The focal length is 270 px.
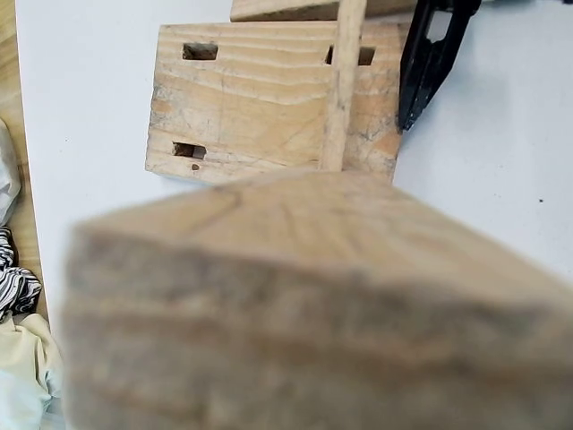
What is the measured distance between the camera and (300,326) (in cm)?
6.9

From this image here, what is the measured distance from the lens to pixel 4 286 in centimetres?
36.6

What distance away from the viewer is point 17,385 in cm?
33.3

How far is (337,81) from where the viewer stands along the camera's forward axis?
0.145 meters

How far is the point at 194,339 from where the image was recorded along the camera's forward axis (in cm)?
7.0

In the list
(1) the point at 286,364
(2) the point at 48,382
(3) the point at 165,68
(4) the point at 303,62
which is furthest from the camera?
(2) the point at 48,382

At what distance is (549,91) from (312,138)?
0.177 m

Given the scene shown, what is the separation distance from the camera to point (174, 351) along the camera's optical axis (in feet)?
0.228

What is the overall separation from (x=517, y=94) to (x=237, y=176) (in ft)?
0.728

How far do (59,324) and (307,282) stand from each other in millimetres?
434

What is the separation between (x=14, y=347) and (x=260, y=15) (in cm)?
47.1

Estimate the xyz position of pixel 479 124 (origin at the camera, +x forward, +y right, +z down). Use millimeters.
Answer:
(207, 141, -84)

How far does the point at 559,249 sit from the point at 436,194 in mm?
94

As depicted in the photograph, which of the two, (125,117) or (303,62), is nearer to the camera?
(303,62)

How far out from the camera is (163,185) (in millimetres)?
295

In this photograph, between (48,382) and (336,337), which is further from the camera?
(48,382)

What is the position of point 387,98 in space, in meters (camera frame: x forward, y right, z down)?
(0.208, 0.071, -0.105)

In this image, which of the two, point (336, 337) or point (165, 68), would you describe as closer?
point (336, 337)

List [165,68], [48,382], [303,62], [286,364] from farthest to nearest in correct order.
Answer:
[48,382]
[165,68]
[303,62]
[286,364]

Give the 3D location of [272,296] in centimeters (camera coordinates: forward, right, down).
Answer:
(7.6, -0.6, 1.7)

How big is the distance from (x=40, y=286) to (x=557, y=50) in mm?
604

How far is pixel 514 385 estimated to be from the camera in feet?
0.225

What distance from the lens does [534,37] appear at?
7.55 inches
